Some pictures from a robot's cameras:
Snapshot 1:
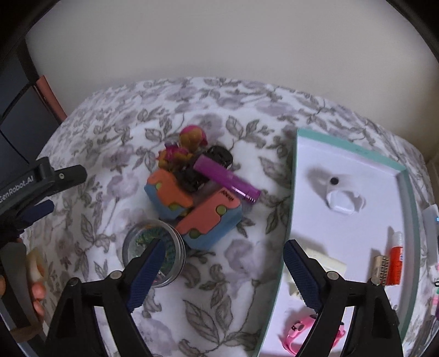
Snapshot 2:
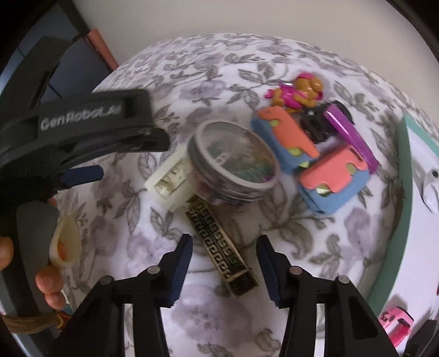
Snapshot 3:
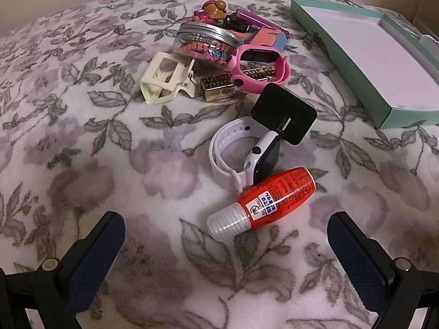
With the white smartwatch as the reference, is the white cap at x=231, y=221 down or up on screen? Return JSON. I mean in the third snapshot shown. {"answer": "down"}
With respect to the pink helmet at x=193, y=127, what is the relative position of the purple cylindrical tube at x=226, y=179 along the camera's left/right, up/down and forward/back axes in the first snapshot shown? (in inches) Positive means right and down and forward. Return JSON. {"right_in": 1.7, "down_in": 2.9, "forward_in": -1.2}
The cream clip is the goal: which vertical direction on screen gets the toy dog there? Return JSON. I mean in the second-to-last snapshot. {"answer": "down"}
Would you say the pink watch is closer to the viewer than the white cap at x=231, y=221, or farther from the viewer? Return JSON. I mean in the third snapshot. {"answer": "farther"}
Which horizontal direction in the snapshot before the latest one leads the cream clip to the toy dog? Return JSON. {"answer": "right"}
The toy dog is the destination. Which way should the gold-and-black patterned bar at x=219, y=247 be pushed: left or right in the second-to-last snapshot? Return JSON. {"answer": "right"}
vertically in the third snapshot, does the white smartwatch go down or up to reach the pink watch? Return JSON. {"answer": "up"}
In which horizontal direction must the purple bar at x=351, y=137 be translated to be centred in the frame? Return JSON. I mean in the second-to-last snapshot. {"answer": "left"}
